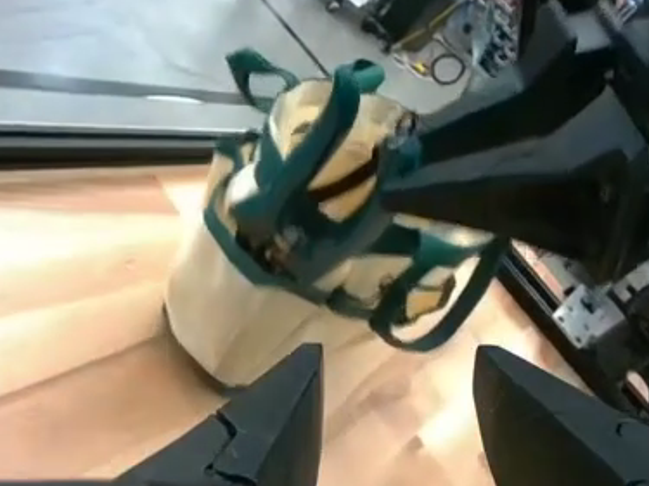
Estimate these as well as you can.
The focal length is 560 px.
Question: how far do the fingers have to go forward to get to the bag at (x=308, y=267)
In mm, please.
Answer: approx. 121 mm

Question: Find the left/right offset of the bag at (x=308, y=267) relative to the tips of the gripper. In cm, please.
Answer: left by 2.8 cm

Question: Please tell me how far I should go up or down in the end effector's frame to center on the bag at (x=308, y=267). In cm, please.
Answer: down by 2.2 cm

